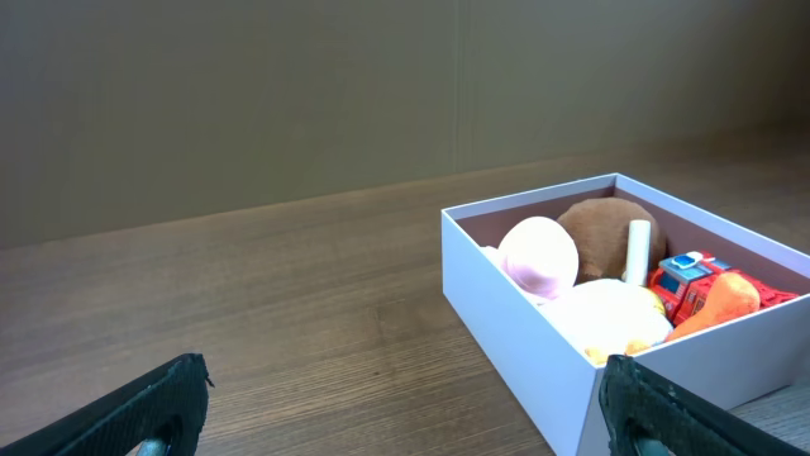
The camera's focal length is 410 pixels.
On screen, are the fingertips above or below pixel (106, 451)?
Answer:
above
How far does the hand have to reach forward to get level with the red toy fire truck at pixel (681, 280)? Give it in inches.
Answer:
6.9 in
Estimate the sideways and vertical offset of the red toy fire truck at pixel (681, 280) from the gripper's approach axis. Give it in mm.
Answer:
197 mm right / 89 mm down
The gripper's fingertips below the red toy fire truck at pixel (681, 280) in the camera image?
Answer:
yes
